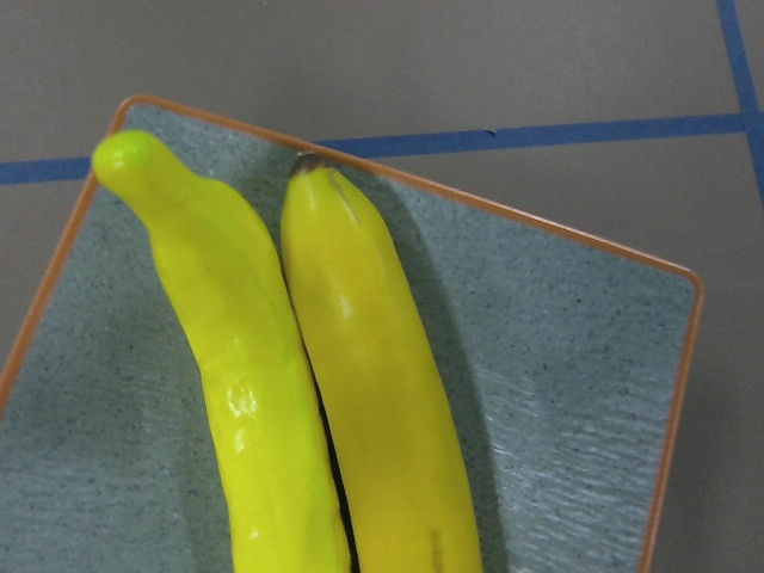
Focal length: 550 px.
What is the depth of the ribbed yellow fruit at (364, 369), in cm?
16.9
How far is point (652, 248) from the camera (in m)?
0.26
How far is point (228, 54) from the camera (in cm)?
25.9
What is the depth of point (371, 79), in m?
0.26
